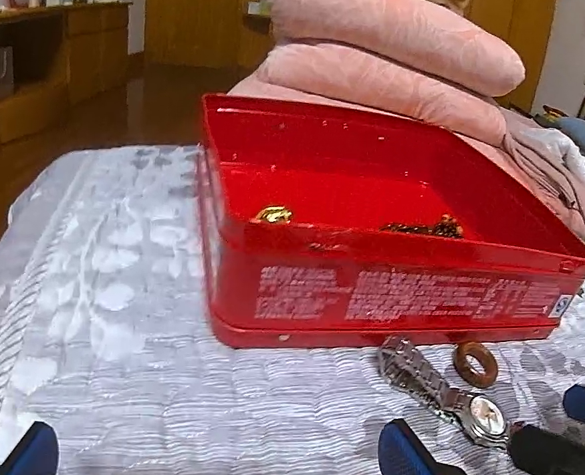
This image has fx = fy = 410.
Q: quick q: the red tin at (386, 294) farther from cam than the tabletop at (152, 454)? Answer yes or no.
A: yes
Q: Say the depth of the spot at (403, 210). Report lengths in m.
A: 0.363 meters
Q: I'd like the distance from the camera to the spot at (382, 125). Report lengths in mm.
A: 384 millimeters
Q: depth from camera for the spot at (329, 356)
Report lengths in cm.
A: 19.6 centimeters
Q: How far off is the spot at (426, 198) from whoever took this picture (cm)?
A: 40.0 centimeters
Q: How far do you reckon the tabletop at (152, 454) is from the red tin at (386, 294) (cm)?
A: 12.3 centimeters
